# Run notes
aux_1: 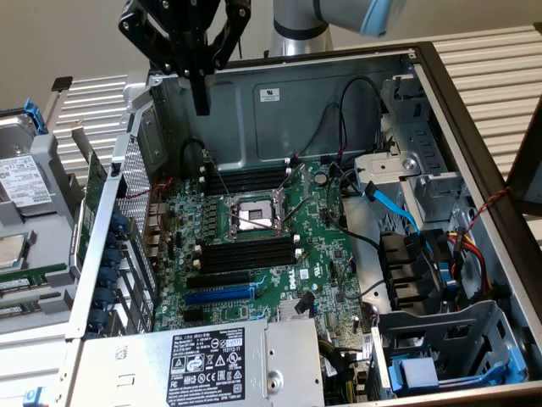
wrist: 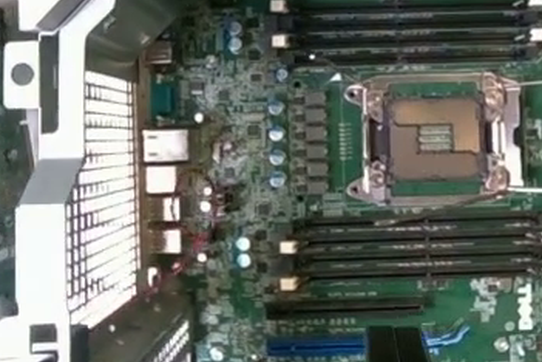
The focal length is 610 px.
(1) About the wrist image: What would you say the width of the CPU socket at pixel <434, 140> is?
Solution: 8.7 centimeters
